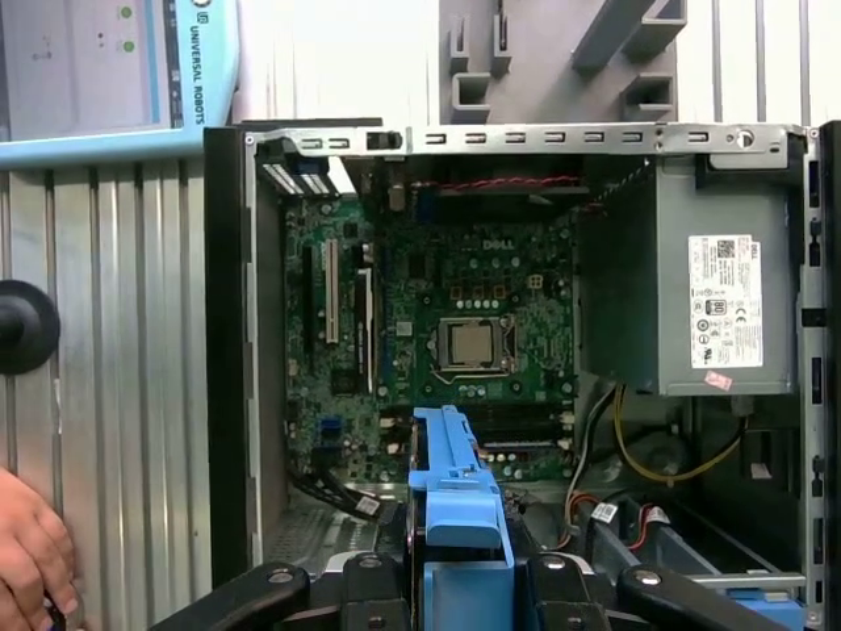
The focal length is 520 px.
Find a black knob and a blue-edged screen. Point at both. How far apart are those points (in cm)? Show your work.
Black knob: at (20, 330), depth ≈ 44.5 cm
Blue-edged screen: at (107, 67), depth ≈ 42.8 cm
Difference in the image plane ≈ 23.5 cm
Depth difference = 44.5 − 42.8 = 1.7 cm
Straight-line distance = √(difference in the image plane² + depth difference²) = √(23.5² + 1.7²) = 23.6 cm
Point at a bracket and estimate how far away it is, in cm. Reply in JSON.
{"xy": [454, 488], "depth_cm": 14.4}
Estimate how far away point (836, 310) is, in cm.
28.8
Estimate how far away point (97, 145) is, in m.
0.42
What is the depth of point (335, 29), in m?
0.46
